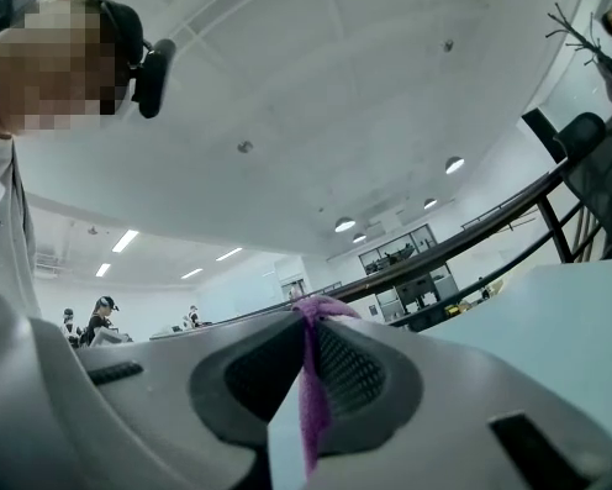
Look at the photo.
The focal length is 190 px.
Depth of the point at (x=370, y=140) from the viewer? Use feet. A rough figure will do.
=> 11
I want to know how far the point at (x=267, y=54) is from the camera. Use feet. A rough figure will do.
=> 5
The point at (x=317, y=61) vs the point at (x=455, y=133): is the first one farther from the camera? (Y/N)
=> N
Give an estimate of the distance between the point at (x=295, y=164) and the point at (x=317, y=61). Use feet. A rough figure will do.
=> 6
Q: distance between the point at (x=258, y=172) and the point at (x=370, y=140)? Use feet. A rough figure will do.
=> 8
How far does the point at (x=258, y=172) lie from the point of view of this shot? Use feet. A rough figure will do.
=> 11
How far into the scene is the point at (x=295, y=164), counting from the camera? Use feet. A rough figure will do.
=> 11
